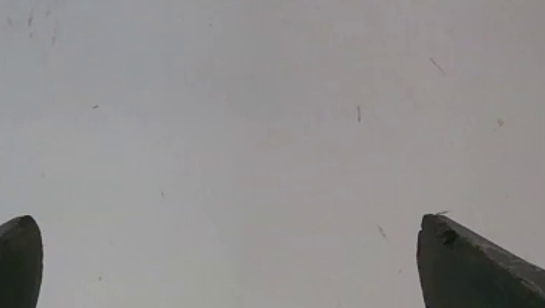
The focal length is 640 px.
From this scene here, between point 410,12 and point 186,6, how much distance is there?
146 millimetres

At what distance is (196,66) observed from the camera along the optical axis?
347 mm

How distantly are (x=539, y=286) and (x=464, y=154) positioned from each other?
31.7 cm

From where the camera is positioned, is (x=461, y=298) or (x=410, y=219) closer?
(x=461, y=298)

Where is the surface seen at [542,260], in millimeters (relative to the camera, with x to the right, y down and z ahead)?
(172, 69, 421)

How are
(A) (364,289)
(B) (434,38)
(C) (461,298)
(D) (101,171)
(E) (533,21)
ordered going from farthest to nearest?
(E) (533,21), (B) (434,38), (A) (364,289), (D) (101,171), (C) (461,298)

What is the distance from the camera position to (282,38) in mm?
370

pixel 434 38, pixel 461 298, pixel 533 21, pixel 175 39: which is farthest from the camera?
pixel 533 21

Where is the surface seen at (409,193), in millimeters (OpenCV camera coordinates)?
(81, 24, 388)

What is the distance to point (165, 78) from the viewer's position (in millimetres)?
339

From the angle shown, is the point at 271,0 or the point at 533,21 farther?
the point at 533,21

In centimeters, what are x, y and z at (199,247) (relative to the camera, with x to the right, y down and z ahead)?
(-3.8, 4.9, 33.4)

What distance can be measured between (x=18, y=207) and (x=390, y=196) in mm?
207

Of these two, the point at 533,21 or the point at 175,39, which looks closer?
the point at 175,39

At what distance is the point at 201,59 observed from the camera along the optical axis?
13.73 inches

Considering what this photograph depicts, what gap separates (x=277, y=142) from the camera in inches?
14.15

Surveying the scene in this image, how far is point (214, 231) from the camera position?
338 mm

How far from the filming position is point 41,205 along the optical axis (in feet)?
1.002

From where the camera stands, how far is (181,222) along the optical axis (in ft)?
1.088

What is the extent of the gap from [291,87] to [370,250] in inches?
4.09

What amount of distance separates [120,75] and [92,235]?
3.28 inches

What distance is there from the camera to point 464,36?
422mm

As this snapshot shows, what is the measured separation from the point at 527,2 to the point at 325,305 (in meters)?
0.253
